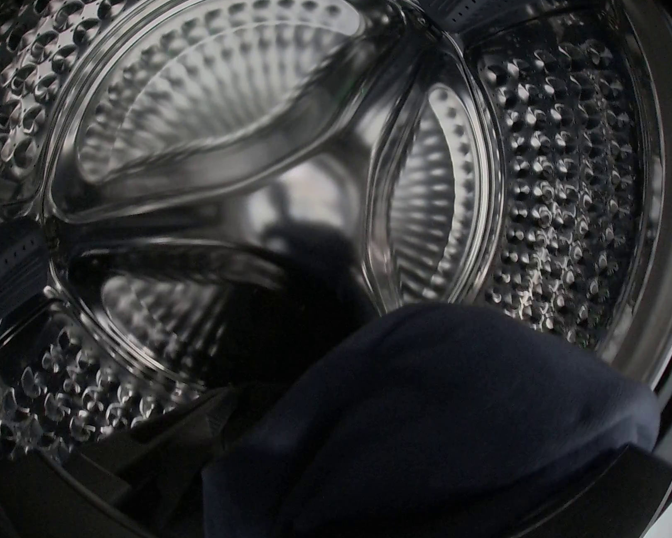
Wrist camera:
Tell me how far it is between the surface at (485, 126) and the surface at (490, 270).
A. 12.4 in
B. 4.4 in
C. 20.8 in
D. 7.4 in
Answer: D
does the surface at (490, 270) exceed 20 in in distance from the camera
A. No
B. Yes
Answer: A
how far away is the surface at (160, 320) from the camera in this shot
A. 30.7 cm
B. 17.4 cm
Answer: B
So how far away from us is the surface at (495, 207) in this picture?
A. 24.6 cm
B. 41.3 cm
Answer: A
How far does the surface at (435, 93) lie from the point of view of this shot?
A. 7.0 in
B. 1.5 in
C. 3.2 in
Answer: A
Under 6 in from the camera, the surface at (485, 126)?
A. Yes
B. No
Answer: B
